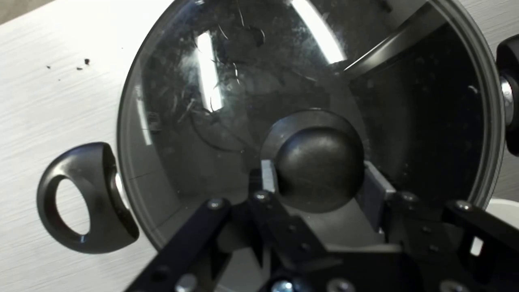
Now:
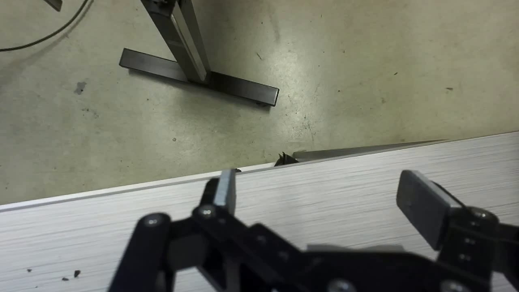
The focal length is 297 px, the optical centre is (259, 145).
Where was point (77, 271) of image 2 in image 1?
[86, 60]
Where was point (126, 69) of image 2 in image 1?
out of view
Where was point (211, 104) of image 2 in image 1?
out of view
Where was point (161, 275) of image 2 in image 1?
on the gripper
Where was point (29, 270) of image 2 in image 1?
[48, 67]
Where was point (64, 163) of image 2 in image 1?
hidden
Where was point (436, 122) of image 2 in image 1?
out of view
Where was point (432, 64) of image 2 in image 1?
out of view
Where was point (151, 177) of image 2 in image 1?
hidden
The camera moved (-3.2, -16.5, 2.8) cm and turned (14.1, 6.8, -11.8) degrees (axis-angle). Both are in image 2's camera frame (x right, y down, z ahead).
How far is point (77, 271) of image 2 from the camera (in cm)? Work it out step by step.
Match in image 1: (86, 60)
Lens distortion: small
Corrected for the turn = (86, 60) rotated by (-14.1, -6.8, 11.8) degrees = (61, 94)
Parallax in y = 94 − 271 = -177 px
Pixels from centre = 94 − 145 = -51 px
Depth = (focal length × move down − pixels from centre × move ahead) ÷ parallax = (297 × (-16.5) − (-51) × 2.8) ÷ (-177) = (-4900.5 − (-142.8)) ÷ (-177) = -4757.7 ÷ (-177) = 26.9 cm
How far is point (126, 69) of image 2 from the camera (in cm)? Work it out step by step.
Match in image 1: out of view, so can't triangulate
Estimated depth ≈ 120.9 cm
